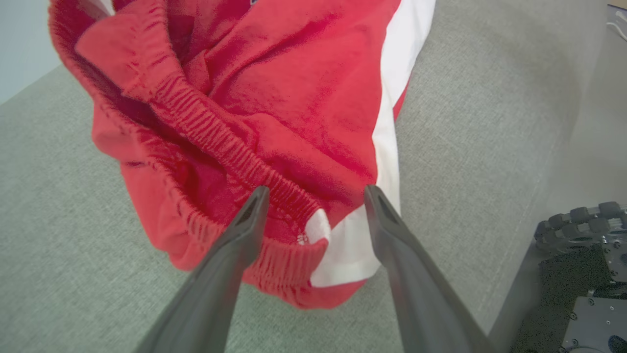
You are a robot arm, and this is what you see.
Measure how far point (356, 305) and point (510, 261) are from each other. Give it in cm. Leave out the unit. 9.2
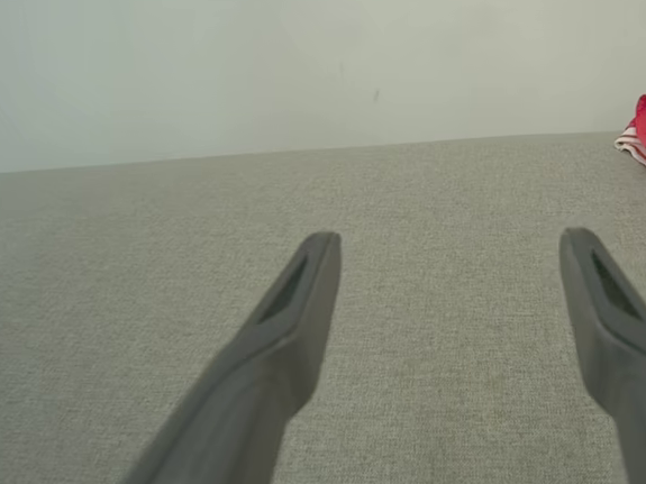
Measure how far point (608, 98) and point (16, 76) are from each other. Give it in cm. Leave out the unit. 70.2
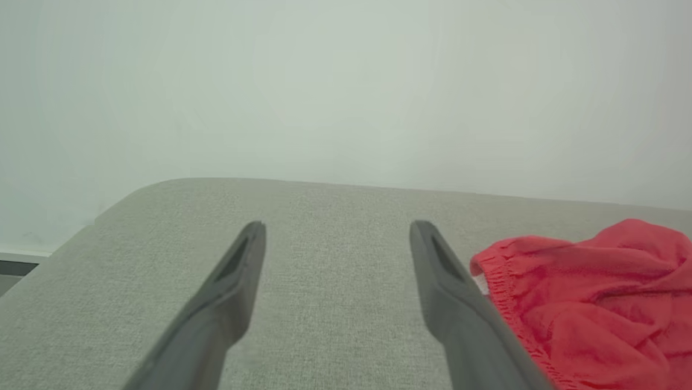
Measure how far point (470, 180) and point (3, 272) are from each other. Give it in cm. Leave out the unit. 104.3
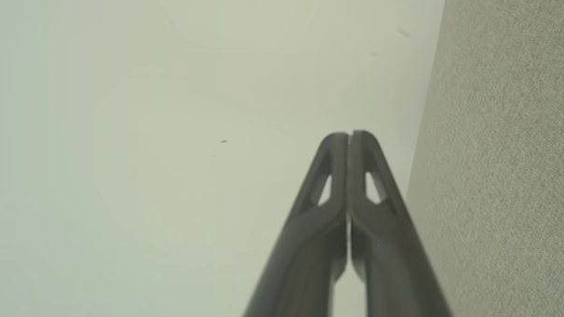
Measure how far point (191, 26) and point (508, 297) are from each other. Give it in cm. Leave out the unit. 43.2
